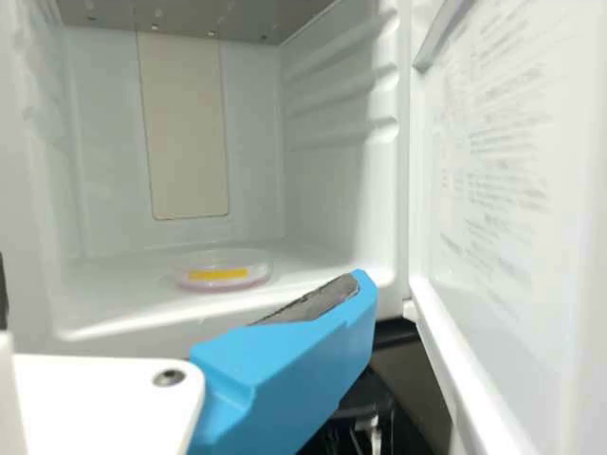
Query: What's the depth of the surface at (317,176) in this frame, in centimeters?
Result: Roughly 52.3 cm.
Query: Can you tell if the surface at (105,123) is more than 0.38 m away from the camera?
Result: yes
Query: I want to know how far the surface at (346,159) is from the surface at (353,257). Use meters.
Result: Around 0.104 m, point to point.
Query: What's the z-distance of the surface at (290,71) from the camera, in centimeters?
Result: The surface at (290,71) sits about 56.1 cm away.
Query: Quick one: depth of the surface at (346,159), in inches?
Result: The camera is 17.9 in from the surface at (346,159).
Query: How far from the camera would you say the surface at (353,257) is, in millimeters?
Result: It's 456 mm away.
